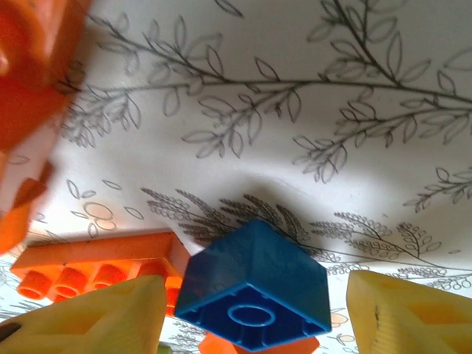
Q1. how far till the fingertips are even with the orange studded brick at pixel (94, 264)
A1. 8 millimetres

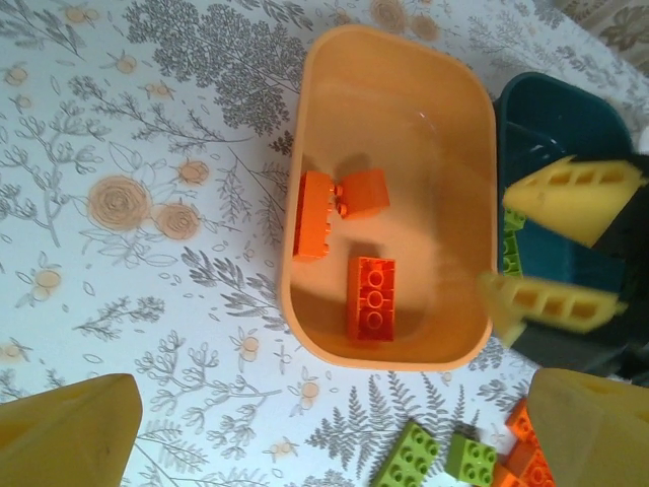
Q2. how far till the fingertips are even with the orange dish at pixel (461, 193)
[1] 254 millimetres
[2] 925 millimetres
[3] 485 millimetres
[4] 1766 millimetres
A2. [1] 254 millimetres

